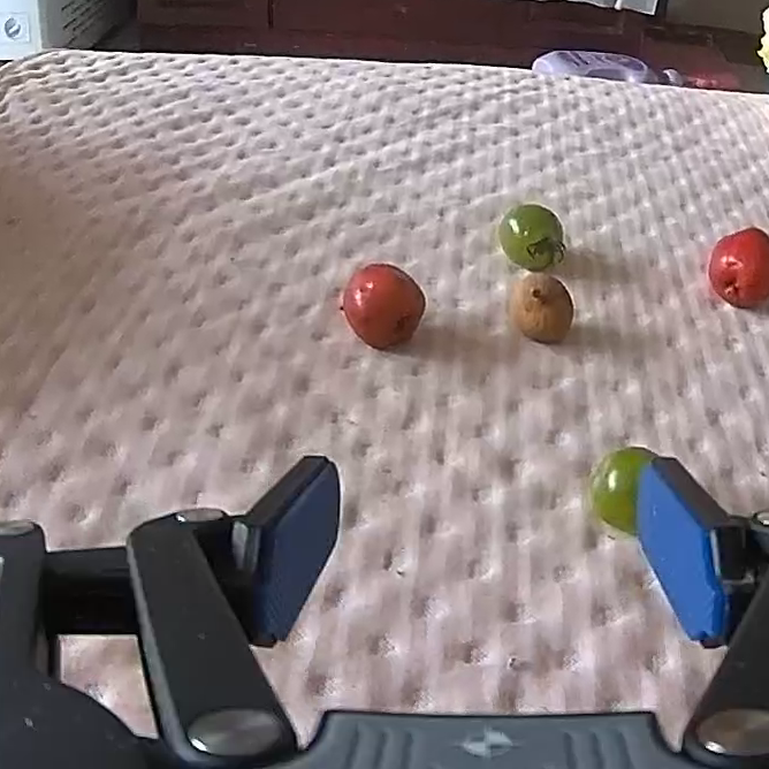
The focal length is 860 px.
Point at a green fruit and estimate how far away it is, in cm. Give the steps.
Location: (615, 485)
Opposite edges: (608, 526), (628, 447)
Size in the image = √((628 - 608)² + (526 - 447)²) = 81 px
Real size ≈ 2.6 cm
Depth = focal length · real size / size in the image = 860 · 2.6 / 81 = 27.6 cm
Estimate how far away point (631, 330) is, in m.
0.36
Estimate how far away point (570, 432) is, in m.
0.30
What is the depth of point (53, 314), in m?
0.33
